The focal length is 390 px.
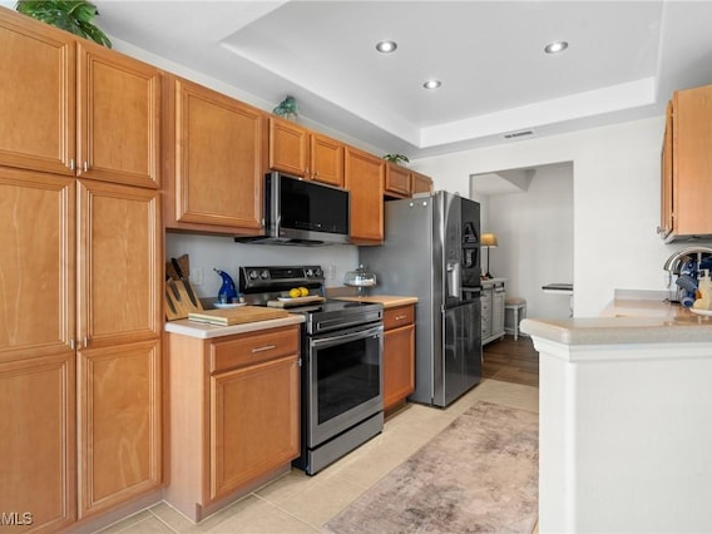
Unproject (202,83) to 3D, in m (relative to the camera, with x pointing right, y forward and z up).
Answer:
(-1.05, 2.65, 1.25)

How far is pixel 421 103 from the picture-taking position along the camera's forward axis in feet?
11.8

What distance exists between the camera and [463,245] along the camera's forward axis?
362cm

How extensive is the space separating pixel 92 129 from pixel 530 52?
270 centimetres

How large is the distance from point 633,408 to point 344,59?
8.74 feet

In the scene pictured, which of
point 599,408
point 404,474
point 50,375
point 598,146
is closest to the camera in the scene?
point 599,408

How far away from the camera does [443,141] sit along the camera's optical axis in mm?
4116

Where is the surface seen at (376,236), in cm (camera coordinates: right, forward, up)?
(18, 349, 27)

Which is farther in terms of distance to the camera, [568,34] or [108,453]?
[568,34]

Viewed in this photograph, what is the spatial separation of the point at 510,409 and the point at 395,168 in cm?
239

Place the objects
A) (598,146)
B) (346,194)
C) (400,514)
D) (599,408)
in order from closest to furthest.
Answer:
(599,408) → (400,514) → (346,194) → (598,146)

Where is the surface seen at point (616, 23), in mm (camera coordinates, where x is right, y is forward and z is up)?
(1549, 2378, 1454)

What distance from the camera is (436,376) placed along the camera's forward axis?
11.1ft

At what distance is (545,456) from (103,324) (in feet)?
5.84

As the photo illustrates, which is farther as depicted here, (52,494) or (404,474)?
(404,474)

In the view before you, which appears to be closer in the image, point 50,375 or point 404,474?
point 50,375

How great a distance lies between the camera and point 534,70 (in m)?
2.98

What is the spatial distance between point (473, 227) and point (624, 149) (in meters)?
1.43

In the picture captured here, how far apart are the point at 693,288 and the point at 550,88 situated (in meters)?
1.85

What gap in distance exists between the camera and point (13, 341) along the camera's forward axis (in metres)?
1.48

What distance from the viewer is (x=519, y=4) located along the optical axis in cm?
221

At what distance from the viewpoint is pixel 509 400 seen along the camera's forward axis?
142 inches

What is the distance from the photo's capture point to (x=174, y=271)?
7.53 ft
